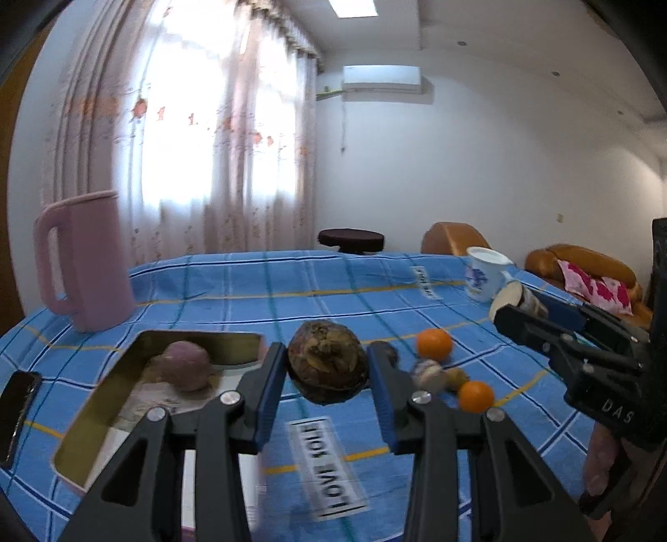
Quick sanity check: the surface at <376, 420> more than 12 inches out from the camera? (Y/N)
N
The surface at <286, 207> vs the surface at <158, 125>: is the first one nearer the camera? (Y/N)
N
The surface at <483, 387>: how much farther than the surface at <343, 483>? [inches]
2 inches.
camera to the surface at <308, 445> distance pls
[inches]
It's 7 inches away.
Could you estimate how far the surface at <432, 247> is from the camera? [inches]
Depth: 69 inches.
